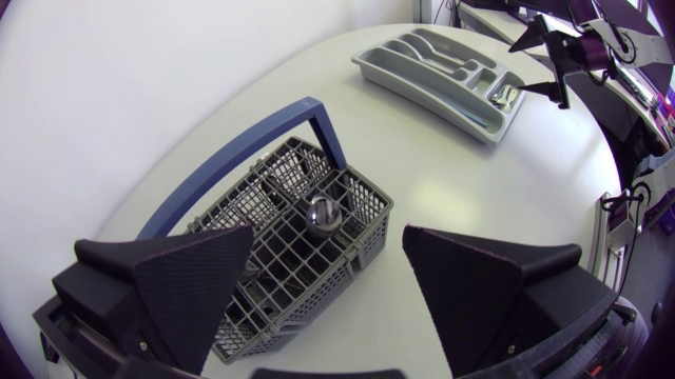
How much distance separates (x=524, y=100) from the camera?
40.8cm

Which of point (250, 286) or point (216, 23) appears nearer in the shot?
point (250, 286)

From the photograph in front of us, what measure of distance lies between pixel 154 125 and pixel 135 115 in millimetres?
62

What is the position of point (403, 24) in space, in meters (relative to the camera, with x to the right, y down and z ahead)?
(0.276, -0.537, 0.721)

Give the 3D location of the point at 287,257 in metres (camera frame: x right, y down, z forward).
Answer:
(-0.036, 0.076, 0.201)

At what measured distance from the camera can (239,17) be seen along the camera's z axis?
1.654 feet

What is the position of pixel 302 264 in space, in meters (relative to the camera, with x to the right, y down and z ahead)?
(-0.021, 0.077, 0.186)

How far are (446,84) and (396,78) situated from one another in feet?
0.364

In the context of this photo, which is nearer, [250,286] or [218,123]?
[250,286]

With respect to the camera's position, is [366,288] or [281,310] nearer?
[281,310]

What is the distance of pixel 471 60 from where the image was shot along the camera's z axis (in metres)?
0.447

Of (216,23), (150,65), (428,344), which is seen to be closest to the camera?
(428,344)

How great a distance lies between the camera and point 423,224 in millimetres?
307

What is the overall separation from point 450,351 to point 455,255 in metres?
0.041

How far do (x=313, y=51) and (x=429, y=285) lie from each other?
28.87 inches

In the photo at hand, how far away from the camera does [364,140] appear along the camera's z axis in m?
0.418

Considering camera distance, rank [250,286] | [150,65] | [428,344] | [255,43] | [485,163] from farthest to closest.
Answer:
1. [255,43]
2. [150,65]
3. [485,163]
4. [428,344]
5. [250,286]

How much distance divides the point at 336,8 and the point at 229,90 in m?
0.485

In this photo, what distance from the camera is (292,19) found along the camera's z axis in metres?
0.622

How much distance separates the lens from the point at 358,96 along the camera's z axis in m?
0.497

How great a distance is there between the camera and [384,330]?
23.7cm

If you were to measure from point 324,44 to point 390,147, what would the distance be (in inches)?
19.19

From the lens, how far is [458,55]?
51.8 centimetres
